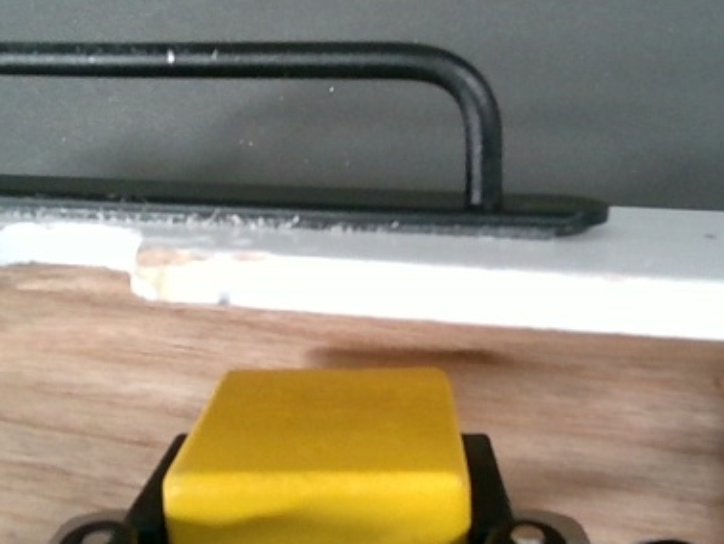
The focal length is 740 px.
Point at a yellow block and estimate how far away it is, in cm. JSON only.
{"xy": [318, 487], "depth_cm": 11.2}
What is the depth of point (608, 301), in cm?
10.7
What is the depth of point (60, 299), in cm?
18.7
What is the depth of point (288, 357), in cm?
18.0
